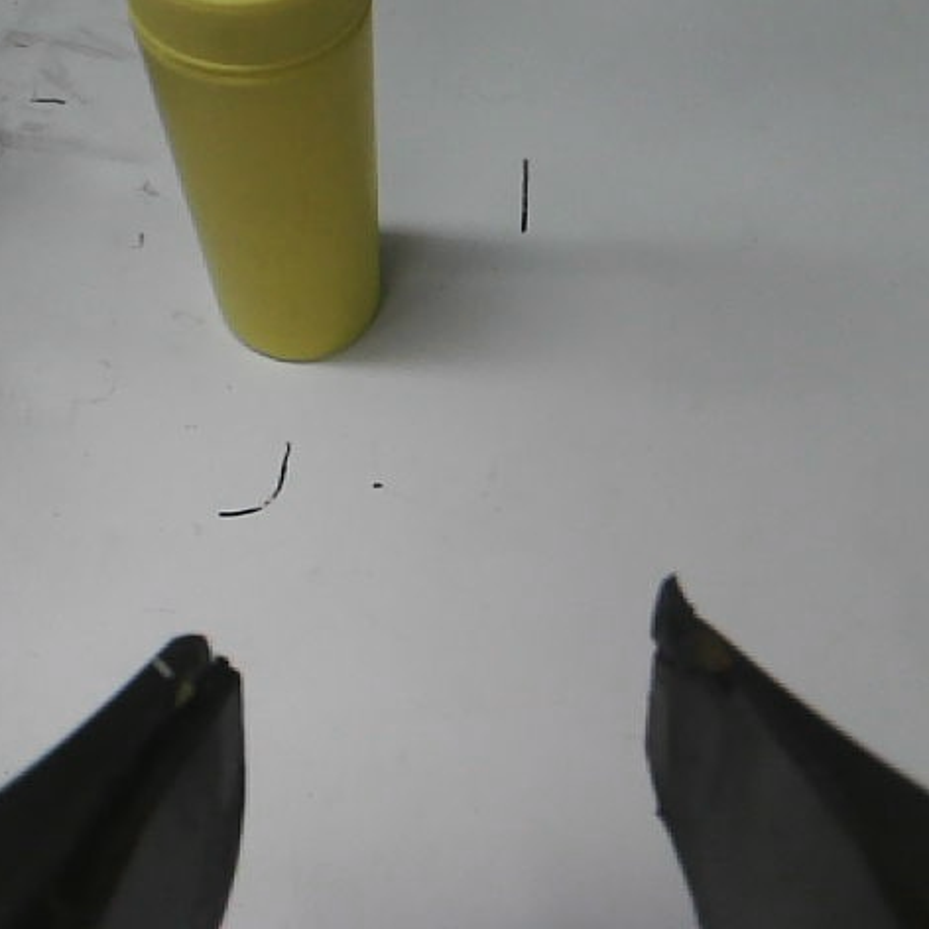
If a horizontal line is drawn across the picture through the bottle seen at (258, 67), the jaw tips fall below it.
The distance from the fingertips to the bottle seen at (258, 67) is 17.9 centimetres.
